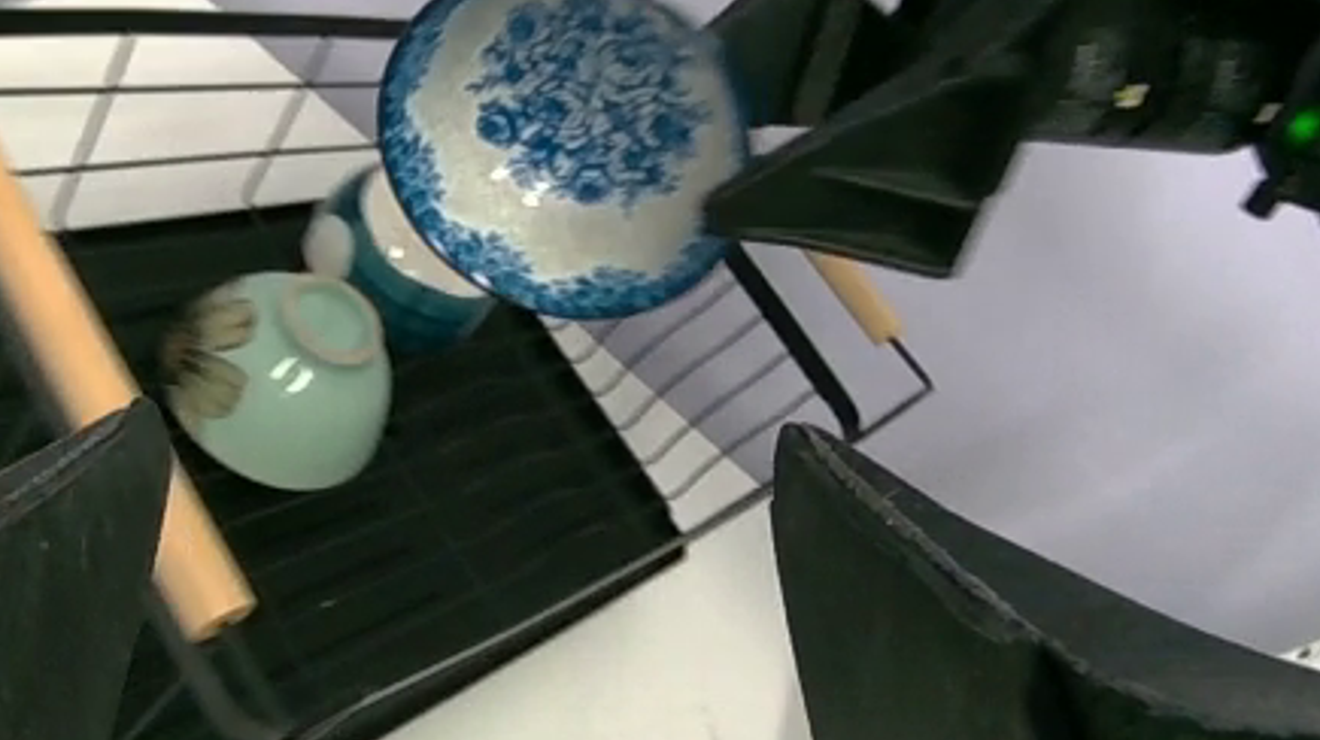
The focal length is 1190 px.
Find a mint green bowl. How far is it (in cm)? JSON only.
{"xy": [271, 362], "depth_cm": 55.0}
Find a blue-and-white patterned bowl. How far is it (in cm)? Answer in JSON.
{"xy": [562, 119], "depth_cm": 34.8}
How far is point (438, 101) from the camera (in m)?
0.348
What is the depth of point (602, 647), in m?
0.696
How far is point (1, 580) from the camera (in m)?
0.102
